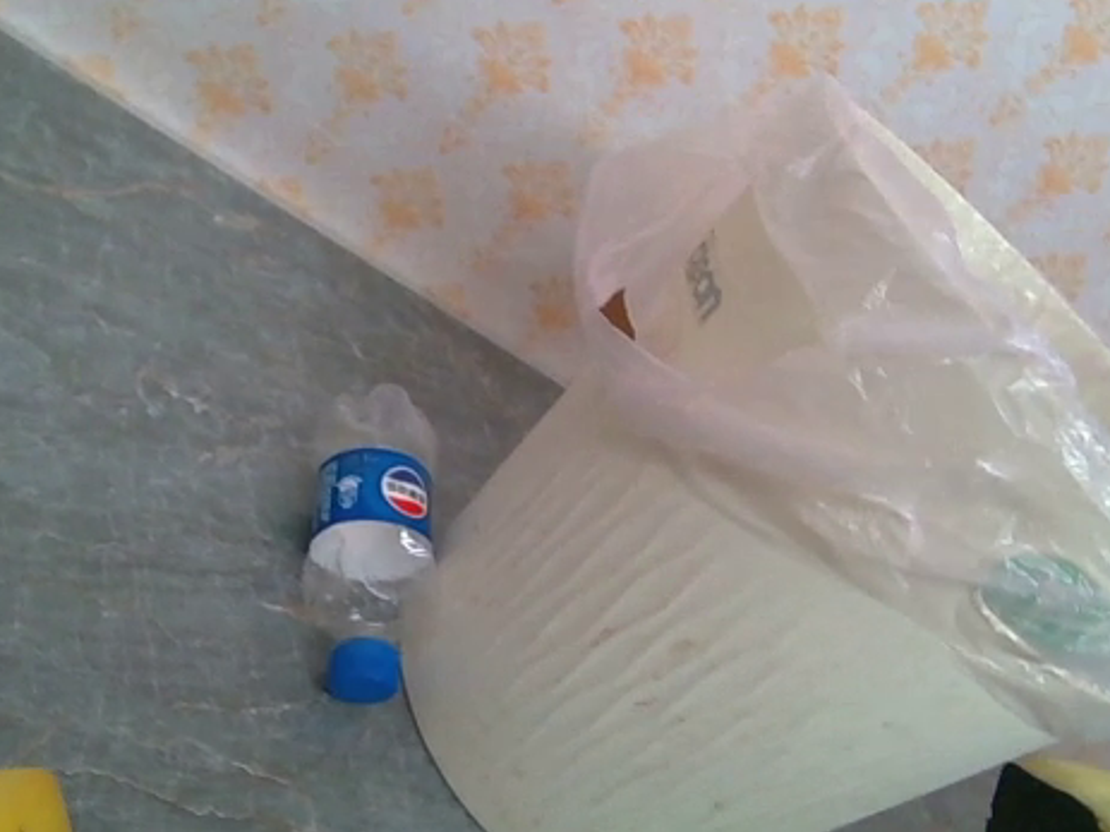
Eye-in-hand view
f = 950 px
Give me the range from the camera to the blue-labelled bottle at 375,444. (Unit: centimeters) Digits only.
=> 45.5
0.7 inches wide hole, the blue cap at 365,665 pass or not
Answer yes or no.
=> no
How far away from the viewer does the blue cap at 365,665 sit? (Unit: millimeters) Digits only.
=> 400
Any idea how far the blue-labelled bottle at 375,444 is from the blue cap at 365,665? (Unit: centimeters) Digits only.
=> 10.9
